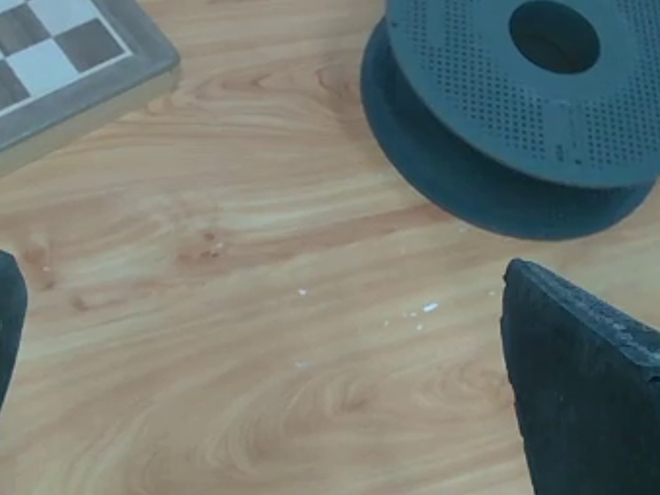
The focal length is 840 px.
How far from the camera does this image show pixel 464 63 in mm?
460

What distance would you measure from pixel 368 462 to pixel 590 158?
193mm

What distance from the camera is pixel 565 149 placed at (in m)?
0.448

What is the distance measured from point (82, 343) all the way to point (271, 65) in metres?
0.209

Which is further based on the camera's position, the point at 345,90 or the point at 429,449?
the point at 345,90

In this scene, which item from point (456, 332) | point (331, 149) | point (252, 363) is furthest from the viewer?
point (331, 149)

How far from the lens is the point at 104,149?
467 millimetres

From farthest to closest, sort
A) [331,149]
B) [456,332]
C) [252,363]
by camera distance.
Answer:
1. [331,149]
2. [456,332]
3. [252,363]

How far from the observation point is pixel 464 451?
0.435 meters

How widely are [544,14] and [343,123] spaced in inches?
5.31

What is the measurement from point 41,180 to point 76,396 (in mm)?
123

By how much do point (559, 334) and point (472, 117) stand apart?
0.331 metres

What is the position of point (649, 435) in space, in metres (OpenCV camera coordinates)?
(0.035, 0.021, 0.098)

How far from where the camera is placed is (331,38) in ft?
1.757

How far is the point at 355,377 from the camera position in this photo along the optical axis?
0.440 metres

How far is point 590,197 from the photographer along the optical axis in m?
0.496

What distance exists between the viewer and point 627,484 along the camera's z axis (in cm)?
10.4

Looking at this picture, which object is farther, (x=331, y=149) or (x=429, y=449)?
(x=331, y=149)

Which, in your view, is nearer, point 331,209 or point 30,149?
point 30,149

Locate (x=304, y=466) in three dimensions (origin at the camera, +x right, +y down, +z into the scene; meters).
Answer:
(-0.013, 0.104, 0.415)

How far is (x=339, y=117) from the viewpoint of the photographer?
0.510m

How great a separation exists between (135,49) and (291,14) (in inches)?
4.58

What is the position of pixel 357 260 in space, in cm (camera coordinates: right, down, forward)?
(1.4, 0.6, 46.9)
